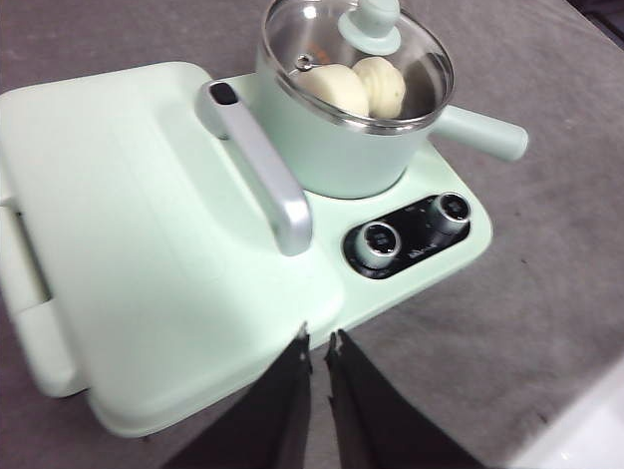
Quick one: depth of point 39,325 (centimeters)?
approx. 26.1 cm

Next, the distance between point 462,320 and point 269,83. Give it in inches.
approx. 10.6 in

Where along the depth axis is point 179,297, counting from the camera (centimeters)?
approx. 27.7 cm

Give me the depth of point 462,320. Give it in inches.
approx. 16.4 in

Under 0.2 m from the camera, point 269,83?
no

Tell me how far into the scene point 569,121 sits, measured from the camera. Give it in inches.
approx. 24.8 in

